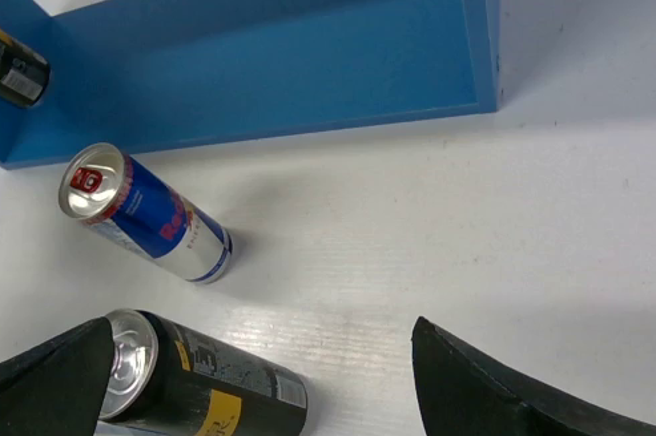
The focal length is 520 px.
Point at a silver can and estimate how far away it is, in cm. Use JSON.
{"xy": [109, 192], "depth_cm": 30.6}
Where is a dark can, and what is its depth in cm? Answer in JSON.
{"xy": [180, 383], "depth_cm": 24.4}
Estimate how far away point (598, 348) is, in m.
0.294
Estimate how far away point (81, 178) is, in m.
0.318
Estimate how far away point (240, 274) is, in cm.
41.0
